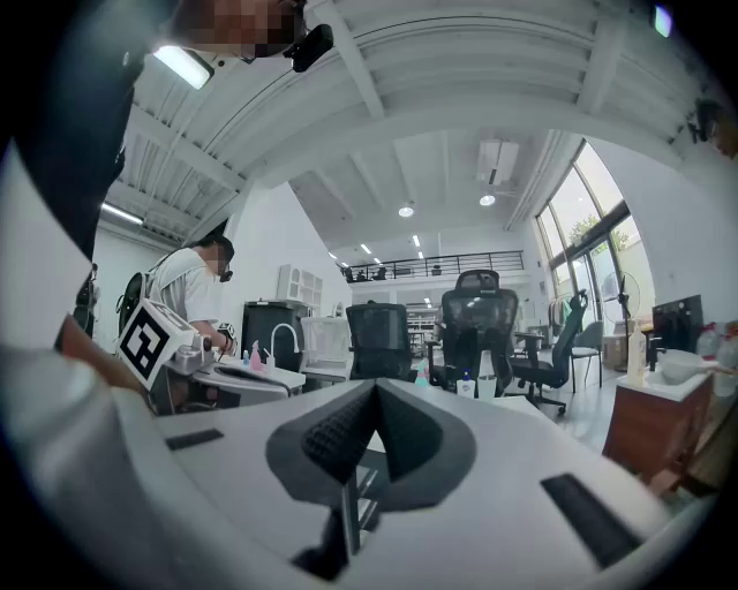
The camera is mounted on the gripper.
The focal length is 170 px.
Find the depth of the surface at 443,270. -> 5.96 metres.
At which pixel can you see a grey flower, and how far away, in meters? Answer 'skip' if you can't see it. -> skip
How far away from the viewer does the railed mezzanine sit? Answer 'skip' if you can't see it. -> 6.14 metres.
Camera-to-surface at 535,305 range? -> 4.35 metres.
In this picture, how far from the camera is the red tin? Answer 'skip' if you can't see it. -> skip
